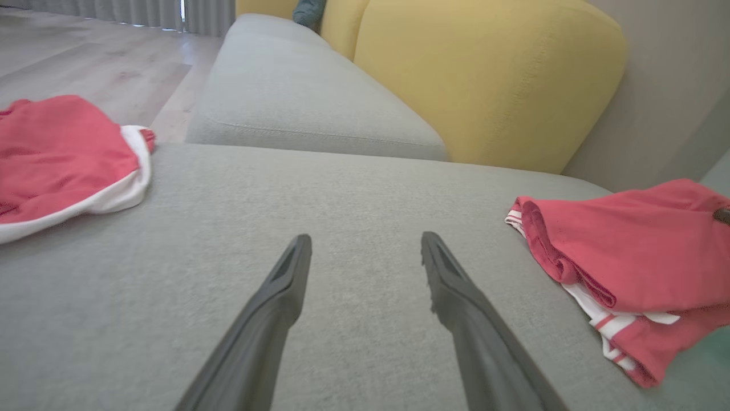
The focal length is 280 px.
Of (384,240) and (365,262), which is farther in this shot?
(384,240)

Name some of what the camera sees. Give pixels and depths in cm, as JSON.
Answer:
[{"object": "plain beige wall", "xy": [655, 103], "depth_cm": 57.9}, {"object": "yellow backrest", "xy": [485, 80], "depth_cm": 62.5}, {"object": "pale wooden floor", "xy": [86, 51], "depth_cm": 166.3}]

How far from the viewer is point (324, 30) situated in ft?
6.38

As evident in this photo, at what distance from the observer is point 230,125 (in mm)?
486

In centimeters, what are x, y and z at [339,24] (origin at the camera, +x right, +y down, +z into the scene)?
(-15.4, -115.5, 163.7)

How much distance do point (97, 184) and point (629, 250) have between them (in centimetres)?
45.5

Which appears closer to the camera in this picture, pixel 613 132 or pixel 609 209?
pixel 609 209

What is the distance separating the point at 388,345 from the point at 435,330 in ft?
0.12

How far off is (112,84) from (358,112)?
4.991ft

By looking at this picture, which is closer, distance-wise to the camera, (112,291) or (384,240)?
(112,291)

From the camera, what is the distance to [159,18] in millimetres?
2658

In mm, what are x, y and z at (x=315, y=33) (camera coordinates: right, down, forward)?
(-339, -1272, 1895)

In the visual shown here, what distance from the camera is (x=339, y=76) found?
2.757 ft

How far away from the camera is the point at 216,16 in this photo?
2.82 m

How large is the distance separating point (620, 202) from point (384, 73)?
3.291ft

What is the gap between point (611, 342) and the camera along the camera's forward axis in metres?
0.20

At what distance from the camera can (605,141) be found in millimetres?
672

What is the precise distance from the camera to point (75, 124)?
10.16 inches
